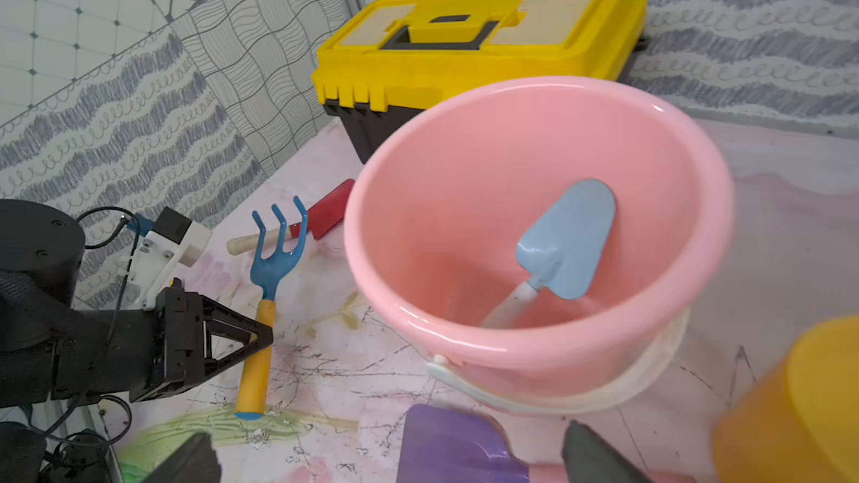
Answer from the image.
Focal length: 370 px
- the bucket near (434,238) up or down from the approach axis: down
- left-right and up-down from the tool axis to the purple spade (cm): right 5.2, down 19.8
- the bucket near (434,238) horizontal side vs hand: right
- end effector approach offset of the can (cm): 5.5
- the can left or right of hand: right
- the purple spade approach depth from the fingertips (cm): 12.9
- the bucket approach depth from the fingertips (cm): 25.6
